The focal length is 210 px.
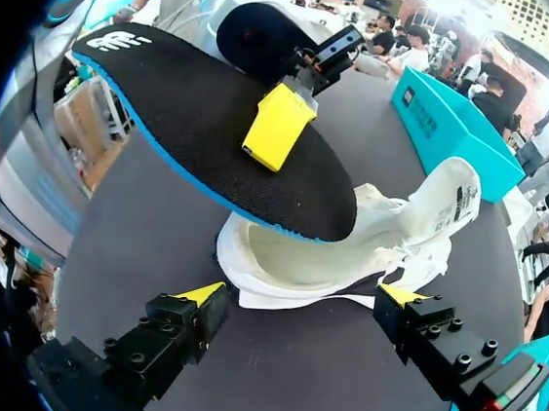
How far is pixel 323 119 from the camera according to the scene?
0.41 metres

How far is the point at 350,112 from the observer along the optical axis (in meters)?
0.44

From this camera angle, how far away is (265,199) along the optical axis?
0.09 meters

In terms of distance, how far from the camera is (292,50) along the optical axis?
0.13 meters

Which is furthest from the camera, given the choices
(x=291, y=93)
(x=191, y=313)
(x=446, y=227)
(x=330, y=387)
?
(x=330, y=387)

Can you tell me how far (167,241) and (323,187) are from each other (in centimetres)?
21.8

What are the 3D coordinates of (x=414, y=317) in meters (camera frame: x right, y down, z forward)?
(0.052, 0.043, 0.056)

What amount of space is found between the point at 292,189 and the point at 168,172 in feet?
0.92

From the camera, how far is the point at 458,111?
0.45 metres

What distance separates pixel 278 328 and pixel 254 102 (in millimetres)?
209

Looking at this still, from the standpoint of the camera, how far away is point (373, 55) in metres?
1.65

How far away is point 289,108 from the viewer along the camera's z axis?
0.09 meters

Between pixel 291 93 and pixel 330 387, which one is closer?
pixel 291 93

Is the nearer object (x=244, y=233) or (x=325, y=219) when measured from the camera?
(x=325, y=219)

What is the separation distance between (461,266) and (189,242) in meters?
0.43

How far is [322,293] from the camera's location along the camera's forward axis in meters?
0.14

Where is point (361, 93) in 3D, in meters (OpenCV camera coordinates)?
(0.250, -0.342, 0.514)

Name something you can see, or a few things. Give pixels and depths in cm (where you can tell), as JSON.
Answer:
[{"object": "insole", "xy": [190, 129], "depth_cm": 7.3}, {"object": "white shoe", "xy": [366, 250]}, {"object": "teal box", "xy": [453, 129], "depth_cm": 25.0}]
